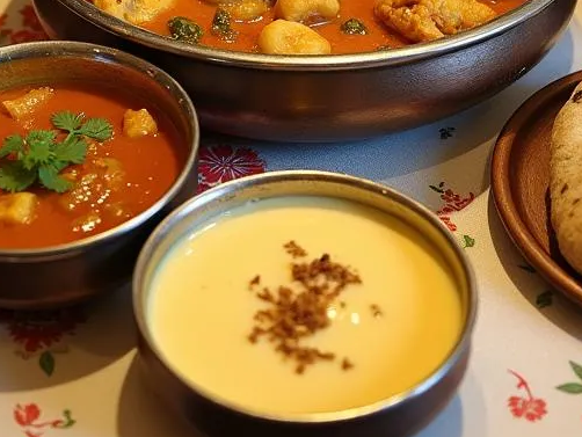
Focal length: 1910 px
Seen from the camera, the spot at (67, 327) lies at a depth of 85 cm.
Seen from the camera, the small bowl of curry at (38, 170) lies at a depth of 85 cm.
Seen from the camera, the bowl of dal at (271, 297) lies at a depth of 82 cm.
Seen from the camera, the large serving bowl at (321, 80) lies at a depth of 89 cm.
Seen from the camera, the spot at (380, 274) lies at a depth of 83 cm.
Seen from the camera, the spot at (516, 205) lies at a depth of 89 cm.
